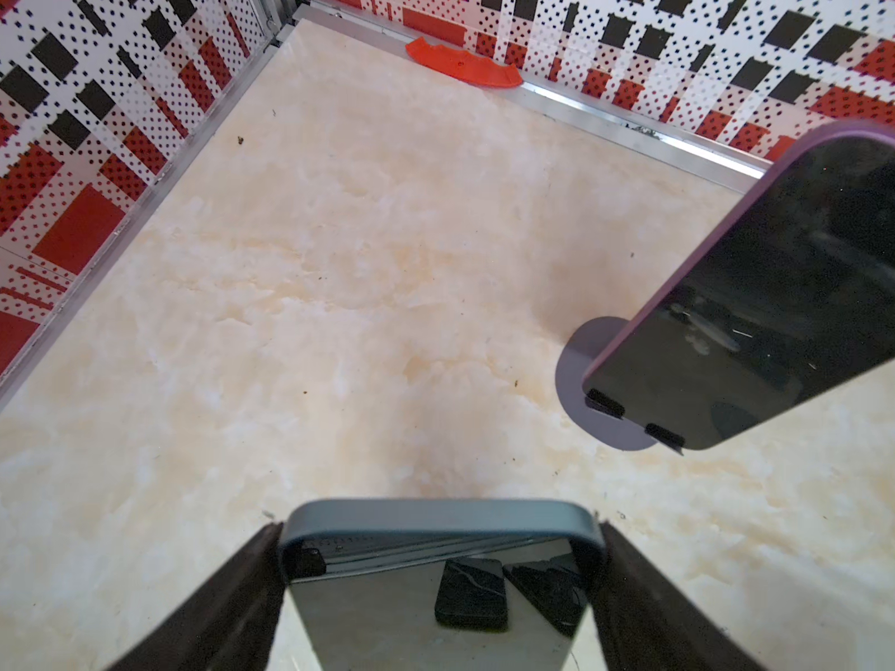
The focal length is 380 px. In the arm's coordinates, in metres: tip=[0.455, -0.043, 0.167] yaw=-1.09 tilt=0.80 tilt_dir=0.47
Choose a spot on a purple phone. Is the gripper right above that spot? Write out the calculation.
Purple phone: at (821, 283)
Where the gripper would land: (432, 550)
Error right in the image ≈ 0.126 m
Error up in the image ≈ 0.071 m
Image right, in the arm's axes = (cos(yaw), sin(yaw)) = (cos(-1.09), sin(-1.09)) = (0.462, -0.887)
Image up, in the arm's axes = (-sin(yaw), cos(yaw)) = (0.887, 0.462)
Move = error right · image right + error up · image up = 0.126 · (0.462, -0.887) + 0.071 · (0.887, 0.462) = (0.121, -0.079) m
Goal = tip + move = (0.455, -0.043) + (0.121, -0.079) = (0.576, -0.122) m
Distance to move = √(0.121² + (-0.079)²) = 0.145 m
Lined up (within 0.02 m)? 0.145 ≥ 0.02, so no
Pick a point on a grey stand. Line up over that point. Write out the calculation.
Grey stand: at (620, 434)
Where the gripper would land: (432, 550)
Error right in the image ≈ 0.128 m
Error up in the image ≈ 0.039 m
Image right, in the arm's axes = (cos(yaw), sin(yaw)) = (cos(-1.09), sin(-1.09)) = (0.462, -0.887)
Image up, in the arm's axes = (-sin(yaw), cos(yaw)) = (0.887, 0.462)
Move = error right · image right + error up · image up = 0.128 · (0.462, -0.887) + 0.039 · (0.887, 0.462) = (0.094, -0.096) m
Goal = tip + move = (0.455, -0.043) + (0.094, -0.096) = (0.549, -0.139) m
Distance to move = √(0.094² + (-0.096)²) = 0.134 m
Lined up already (within 0.02 m)? 0.134 ≥ 0.02, so no
